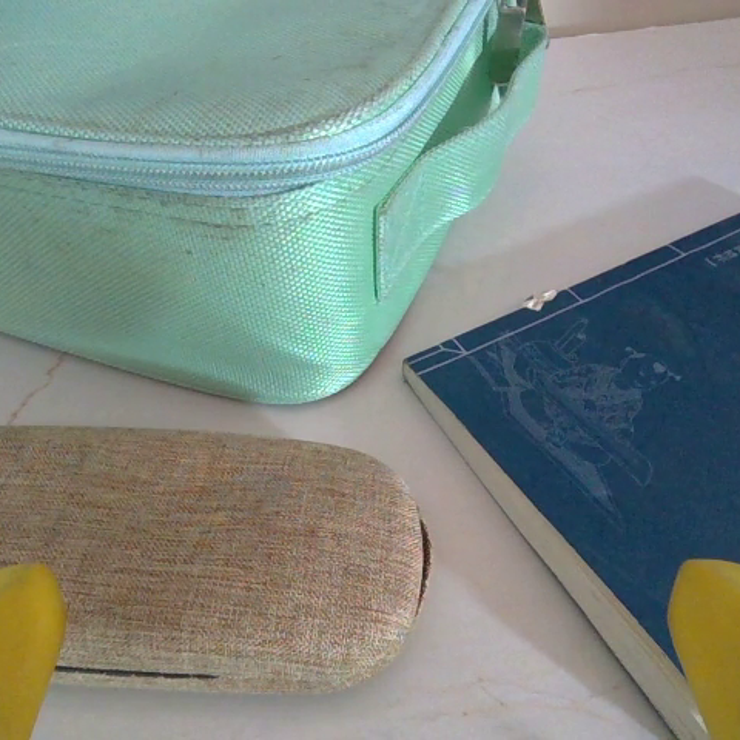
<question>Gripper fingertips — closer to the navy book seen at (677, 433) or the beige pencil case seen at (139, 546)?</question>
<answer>beige pencil case</answer>
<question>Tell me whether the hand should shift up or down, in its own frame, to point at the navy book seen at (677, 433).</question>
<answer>down</answer>
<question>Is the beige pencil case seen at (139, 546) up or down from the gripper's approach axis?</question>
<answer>down</answer>
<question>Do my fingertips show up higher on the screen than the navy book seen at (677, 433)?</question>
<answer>no</answer>
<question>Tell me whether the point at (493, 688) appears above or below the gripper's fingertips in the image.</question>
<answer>below</answer>
